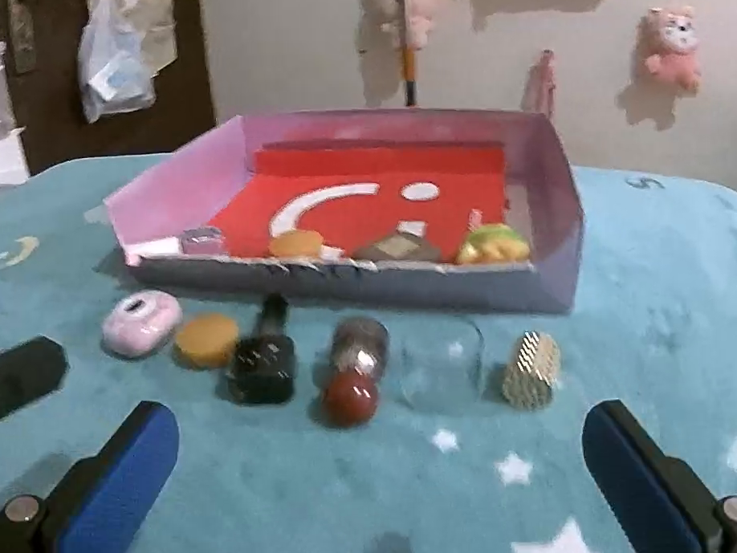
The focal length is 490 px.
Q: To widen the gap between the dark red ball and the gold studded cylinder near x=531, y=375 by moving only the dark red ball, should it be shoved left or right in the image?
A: Left
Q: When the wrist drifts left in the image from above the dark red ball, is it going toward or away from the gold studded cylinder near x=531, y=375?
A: Away from
